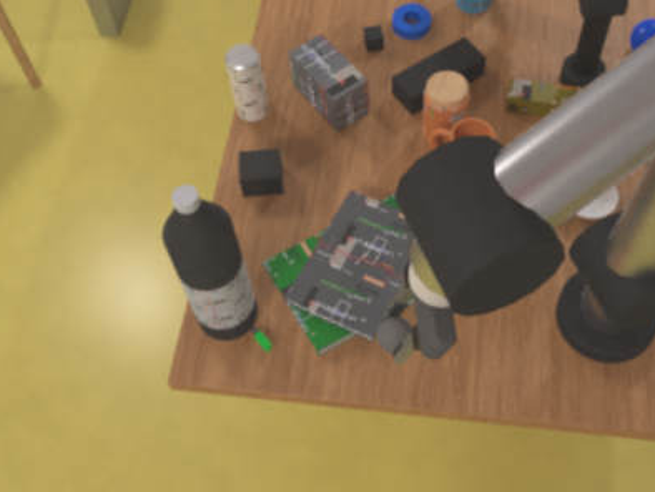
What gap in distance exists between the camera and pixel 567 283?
1.256m

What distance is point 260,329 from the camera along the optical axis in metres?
1.289

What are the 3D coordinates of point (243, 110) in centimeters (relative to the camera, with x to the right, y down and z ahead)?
(-13.7, -22.1, 145.7)

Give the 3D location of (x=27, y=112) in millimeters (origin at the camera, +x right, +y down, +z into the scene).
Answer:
(-773, -345, 2329)

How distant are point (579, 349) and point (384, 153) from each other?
0.444m

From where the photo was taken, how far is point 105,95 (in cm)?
234.2

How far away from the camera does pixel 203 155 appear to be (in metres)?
2.224

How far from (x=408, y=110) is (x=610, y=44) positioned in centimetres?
38.3

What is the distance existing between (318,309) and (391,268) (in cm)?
12.4

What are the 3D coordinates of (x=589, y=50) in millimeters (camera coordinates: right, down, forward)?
(416, -310, 1395)

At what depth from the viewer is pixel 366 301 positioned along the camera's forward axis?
1268 mm

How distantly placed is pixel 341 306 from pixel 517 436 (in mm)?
727

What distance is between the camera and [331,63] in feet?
4.682

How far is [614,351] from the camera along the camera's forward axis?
1199mm

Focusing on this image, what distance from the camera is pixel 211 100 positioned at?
91.03 inches

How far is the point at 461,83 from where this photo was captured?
1.348 m

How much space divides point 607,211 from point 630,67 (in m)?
0.630
